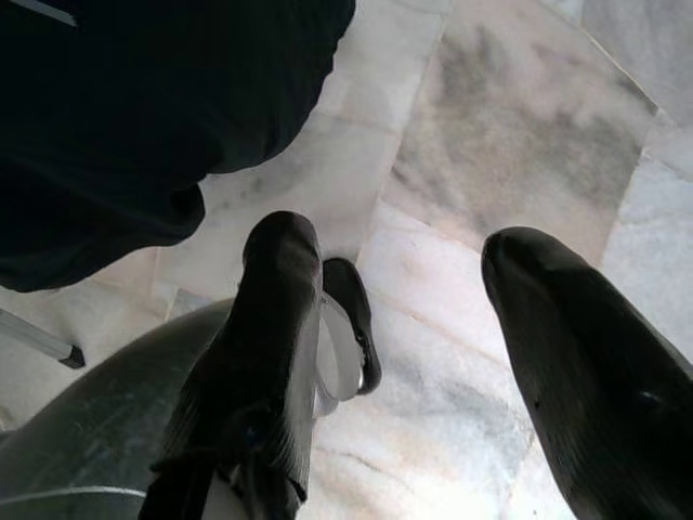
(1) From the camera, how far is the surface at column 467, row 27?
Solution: Approximately 61.2 centimeters.
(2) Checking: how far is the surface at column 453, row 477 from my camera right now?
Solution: Depth: 61.2 centimeters.
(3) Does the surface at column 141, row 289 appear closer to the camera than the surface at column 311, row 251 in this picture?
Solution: nope
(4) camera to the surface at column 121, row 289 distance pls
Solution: 67.2 centimeters.
